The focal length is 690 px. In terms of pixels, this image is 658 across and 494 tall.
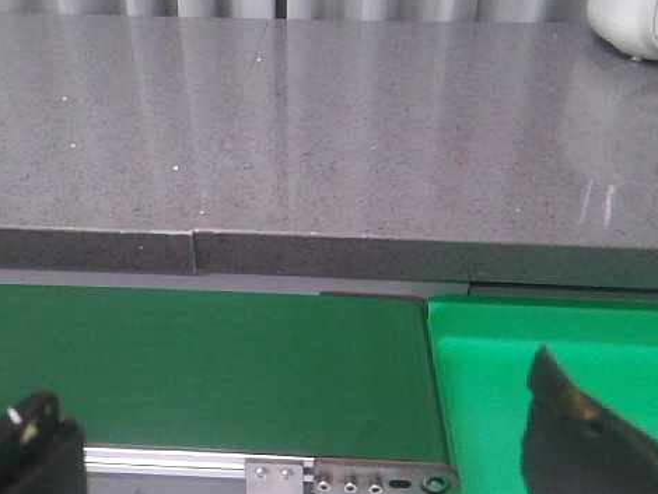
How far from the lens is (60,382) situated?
1.417 feet

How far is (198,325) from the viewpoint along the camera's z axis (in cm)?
48.2

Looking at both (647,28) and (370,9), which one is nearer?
(647,28)

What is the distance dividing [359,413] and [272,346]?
8.1cm

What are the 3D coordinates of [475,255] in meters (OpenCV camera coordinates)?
(0.114, 0.007, 0.548)

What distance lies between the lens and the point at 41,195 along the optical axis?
22.91 inches

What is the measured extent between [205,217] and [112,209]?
0.079 meters

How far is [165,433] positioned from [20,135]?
1.379 ft

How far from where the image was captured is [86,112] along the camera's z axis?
0.738m

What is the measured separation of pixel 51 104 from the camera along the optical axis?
0.755 metres

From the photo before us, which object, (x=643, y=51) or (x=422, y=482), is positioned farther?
(x=643, y=51)

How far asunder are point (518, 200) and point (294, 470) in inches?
12.59

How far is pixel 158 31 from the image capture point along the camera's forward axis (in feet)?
3.319

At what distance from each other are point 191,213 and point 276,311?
0.126 meters

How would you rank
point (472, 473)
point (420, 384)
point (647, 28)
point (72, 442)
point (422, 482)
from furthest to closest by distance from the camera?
point (647, 28) > point (472, 473) > point (420, 384) > point (422, 482) > point (72, 442)

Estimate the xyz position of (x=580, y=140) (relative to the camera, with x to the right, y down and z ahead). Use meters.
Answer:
(0.250, -0.106, 0.710)

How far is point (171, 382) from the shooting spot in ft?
1.431

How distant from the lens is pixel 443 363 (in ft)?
1.847

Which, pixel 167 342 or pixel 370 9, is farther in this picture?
pixel 370 9

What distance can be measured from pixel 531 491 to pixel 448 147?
0.595 meters

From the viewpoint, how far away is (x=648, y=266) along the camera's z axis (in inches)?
21.67

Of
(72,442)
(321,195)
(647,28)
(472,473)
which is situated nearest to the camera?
(72,442)

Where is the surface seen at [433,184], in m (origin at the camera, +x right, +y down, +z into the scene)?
(0.092, -0.056, 0.621)
